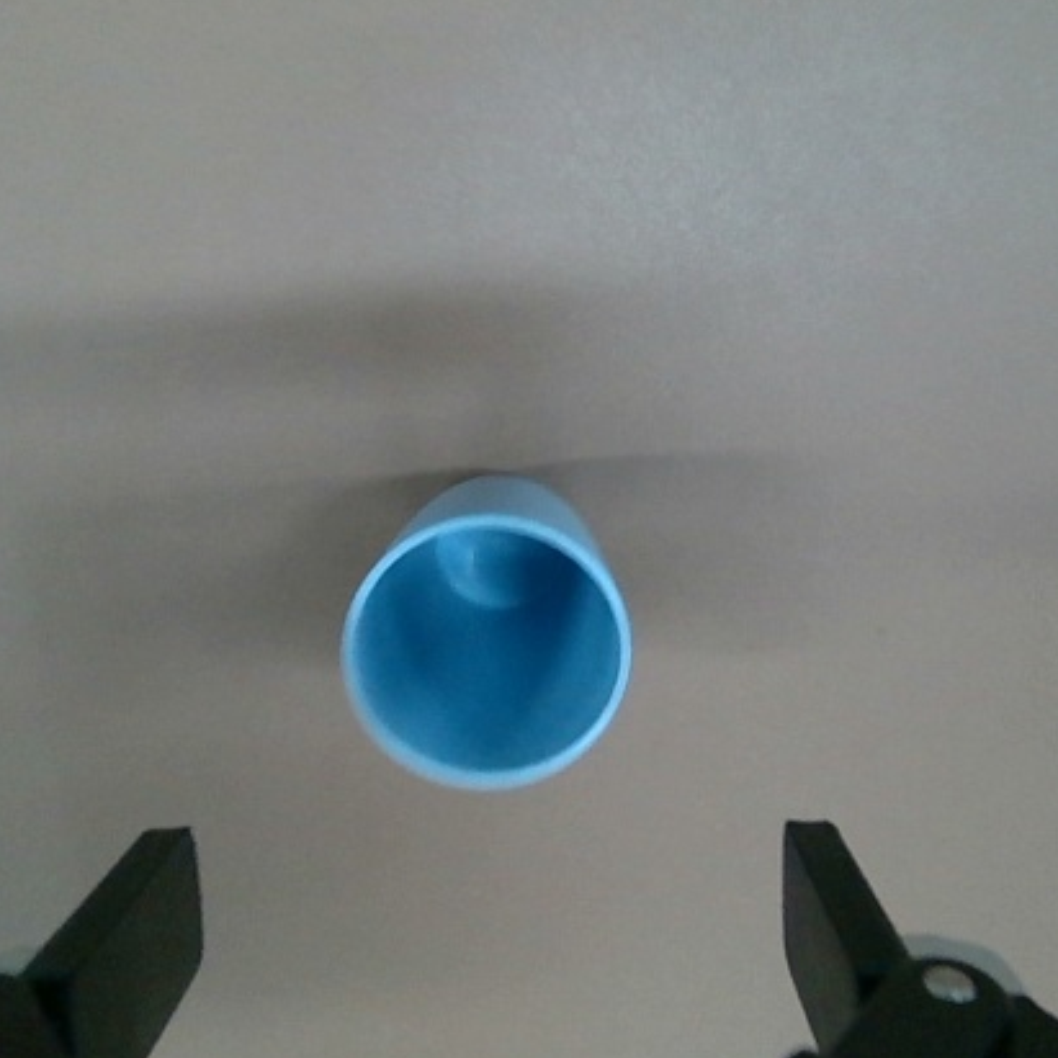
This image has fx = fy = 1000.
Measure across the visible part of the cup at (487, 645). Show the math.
True size ≈ 8.5 cm
Edge pixels: (384, 749), (593, 540)
Apparent size = √((593 - 384)² + (749 - 540)²) = 296 px
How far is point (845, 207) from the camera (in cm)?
35.5
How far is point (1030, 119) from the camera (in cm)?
34.9
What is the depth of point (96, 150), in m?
0.347
